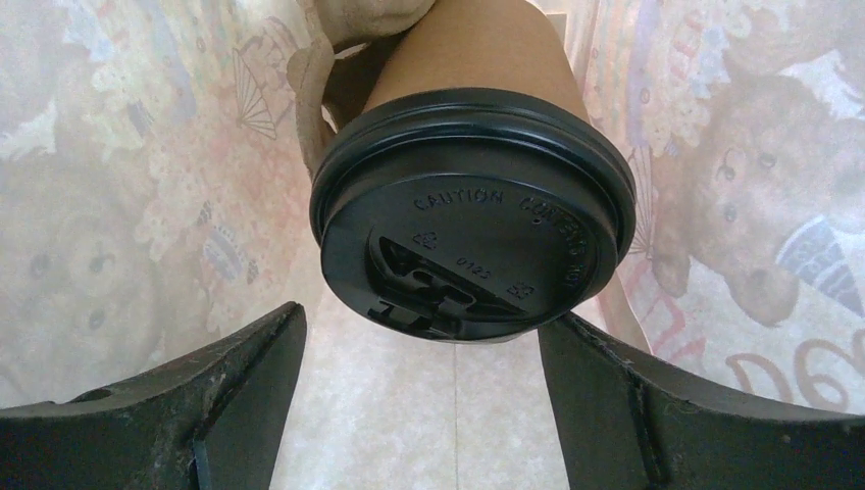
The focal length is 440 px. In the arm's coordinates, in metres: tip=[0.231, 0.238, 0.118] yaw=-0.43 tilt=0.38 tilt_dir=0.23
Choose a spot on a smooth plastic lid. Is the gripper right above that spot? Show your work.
Smooth plastic lid: pixel (472, 206)
Spot straight below the gripper: (363, 174)
Gap right in the image: about 0.003 m
Gap up in the image: about 0.058 m (measured in the arm's xy plane; from this camera angle, the point appears below the landing spot)
Image right, in the arm's axes = (cos(yaw), sin(yaw)) = (cos(-0.43), sin(-0.43)) = (0.909, -0.417)
Image up, in the arm's axes = (-sin(yaw), cos(yaw)) = (0.417, 0.909)
Move = gap right * image right + gap up * image up = 0.003 * (0.909, -0.417) + 0.058 * (0.417, 0.909) = (0.027, 0.051) m
Target = tip + move = (0.231, 0.238) + (0.027, 0.051) = (0.258, 0.289) m
Distance to move = sqrt(0.027^2 + 0.051^2) = 0.058 m
Lined up (within 0.02 m)? 0.058 >= 0.02, so no
